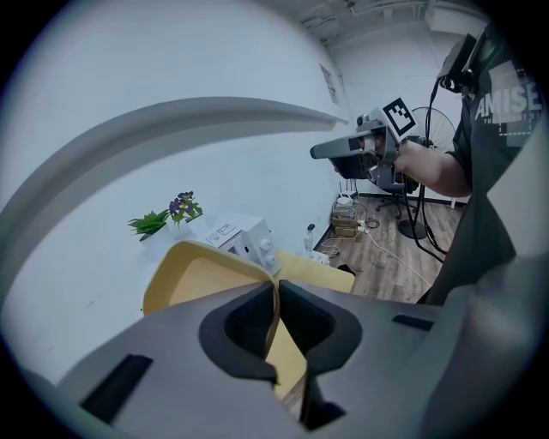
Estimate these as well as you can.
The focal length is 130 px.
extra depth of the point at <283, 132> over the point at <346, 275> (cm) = 49.1
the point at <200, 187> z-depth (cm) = 55.6
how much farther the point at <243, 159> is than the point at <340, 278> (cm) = 28.5
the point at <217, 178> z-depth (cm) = 61.1
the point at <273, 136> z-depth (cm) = 83.9
